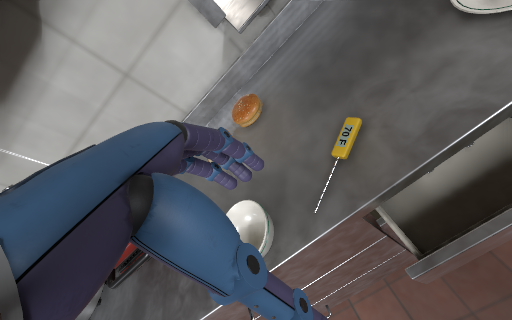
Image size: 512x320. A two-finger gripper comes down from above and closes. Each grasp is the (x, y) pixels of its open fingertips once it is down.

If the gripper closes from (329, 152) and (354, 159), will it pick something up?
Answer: Yes

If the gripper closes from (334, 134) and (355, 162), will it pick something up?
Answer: Yes

